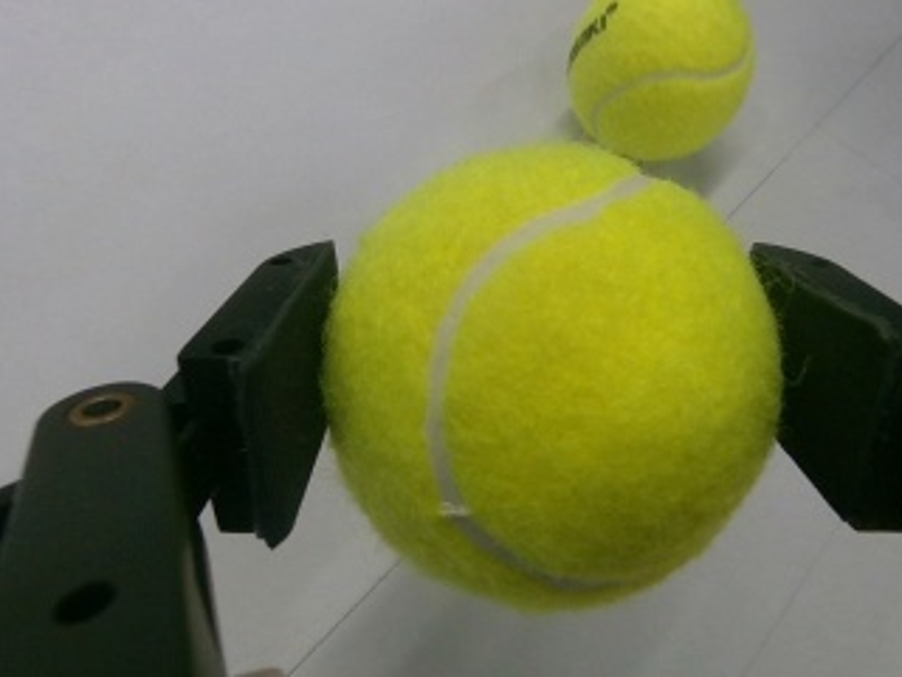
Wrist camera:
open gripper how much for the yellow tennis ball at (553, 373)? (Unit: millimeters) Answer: 67 millimeters
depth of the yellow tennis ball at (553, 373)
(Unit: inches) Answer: 3.0 inches
